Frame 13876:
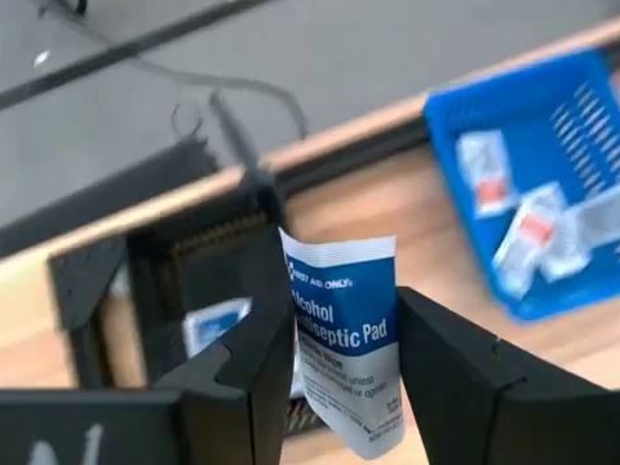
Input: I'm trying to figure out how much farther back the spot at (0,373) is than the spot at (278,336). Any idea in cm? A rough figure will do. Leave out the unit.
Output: 23
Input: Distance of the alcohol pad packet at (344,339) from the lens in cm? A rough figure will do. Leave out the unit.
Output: 10
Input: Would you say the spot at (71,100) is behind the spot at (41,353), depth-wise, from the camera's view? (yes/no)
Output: yes
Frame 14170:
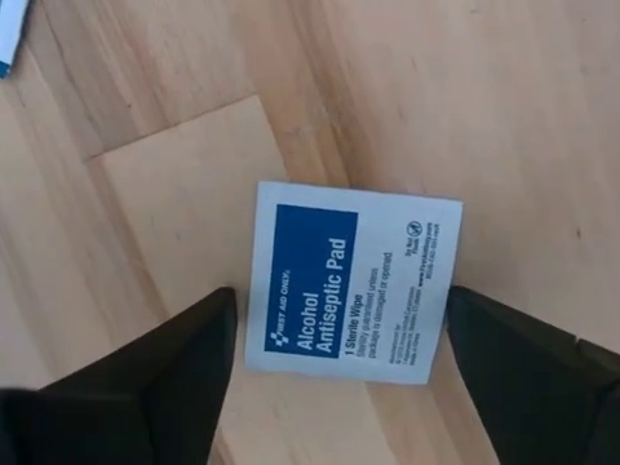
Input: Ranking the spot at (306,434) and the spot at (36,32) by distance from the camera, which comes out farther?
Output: spot at (306,434)
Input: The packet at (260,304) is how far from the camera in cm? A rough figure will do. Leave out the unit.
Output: 10
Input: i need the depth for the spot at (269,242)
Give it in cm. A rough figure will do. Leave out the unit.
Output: 10
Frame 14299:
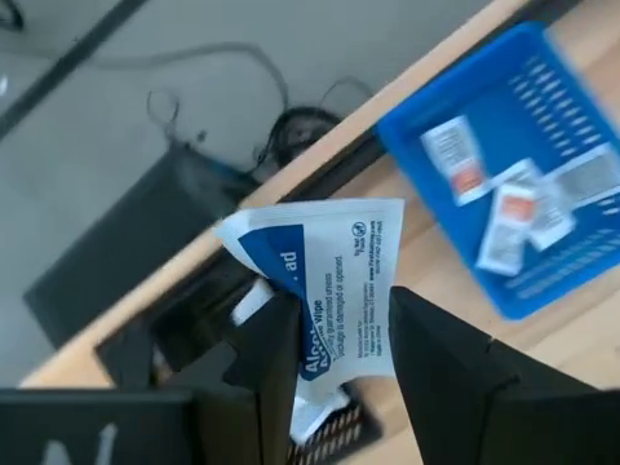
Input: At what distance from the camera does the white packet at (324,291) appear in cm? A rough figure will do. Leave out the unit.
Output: 10
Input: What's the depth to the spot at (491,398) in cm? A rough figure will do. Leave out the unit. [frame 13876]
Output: 6
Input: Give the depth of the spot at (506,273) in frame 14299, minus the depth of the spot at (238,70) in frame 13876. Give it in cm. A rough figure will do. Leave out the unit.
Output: -106
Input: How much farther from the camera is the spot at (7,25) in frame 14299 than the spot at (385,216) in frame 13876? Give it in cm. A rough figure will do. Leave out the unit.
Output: 108
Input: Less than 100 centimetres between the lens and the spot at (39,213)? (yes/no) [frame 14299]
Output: no
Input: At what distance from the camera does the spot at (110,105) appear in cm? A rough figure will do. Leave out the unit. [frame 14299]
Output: 133
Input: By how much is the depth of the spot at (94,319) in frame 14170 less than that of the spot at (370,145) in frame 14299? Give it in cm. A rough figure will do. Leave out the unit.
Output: 21
